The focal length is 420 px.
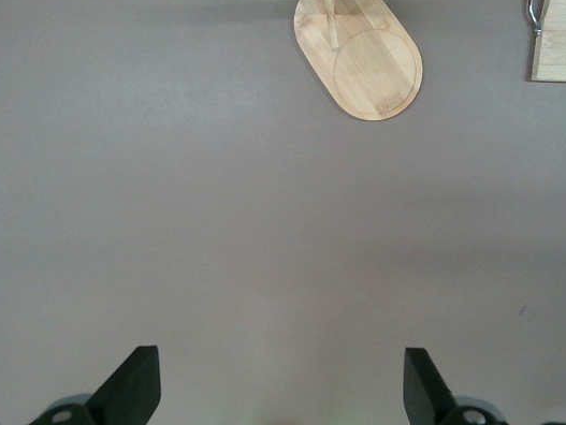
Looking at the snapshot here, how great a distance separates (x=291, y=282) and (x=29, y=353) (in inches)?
18.83

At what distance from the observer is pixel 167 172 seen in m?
0.664

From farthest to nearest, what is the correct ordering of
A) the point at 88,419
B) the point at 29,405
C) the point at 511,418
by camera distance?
the point at 29,405
the point at 511,418
the point at 88,419

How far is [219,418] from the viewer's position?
2.411 ft

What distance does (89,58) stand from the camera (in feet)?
2.110

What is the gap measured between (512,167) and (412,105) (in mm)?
181

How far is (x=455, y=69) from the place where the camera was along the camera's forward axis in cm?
59.6

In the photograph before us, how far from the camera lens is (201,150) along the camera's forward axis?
2.141ft

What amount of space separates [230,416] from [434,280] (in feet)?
1.397

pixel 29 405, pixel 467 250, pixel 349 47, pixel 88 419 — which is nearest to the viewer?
pixel 88 419

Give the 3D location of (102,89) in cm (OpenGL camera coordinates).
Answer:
(-27.4, 18.8, -65.0)

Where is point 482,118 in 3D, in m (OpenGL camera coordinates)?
(0.299, 0.141, -0.605)

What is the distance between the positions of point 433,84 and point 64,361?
76.3cm

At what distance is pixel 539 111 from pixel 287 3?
0.405 m

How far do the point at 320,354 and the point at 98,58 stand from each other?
58.5cm

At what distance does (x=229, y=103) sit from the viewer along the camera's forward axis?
63.6cm

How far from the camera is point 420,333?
26.53 inches

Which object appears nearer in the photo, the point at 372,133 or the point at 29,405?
the point at 372,133

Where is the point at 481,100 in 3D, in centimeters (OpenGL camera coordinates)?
(29.5, 16.7, -60.0)

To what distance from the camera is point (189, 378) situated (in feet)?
2.381

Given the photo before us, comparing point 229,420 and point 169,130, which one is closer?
point 169,130

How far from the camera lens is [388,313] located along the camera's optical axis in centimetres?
67.3

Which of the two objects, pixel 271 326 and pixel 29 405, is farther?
pixel 29 405
